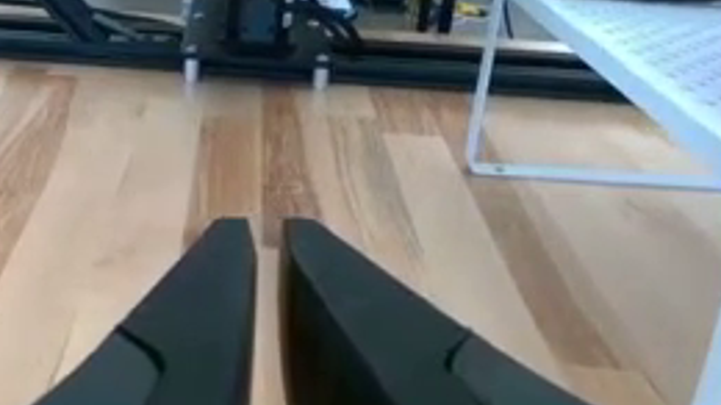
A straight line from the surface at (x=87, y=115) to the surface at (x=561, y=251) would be 33 cm long.
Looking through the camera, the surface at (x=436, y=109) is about 73 cm away.
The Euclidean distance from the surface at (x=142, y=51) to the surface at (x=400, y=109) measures 22 cm.
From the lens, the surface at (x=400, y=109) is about 72 cm away.
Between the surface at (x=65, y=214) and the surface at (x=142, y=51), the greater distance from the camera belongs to the surface at (x=142, y=51).
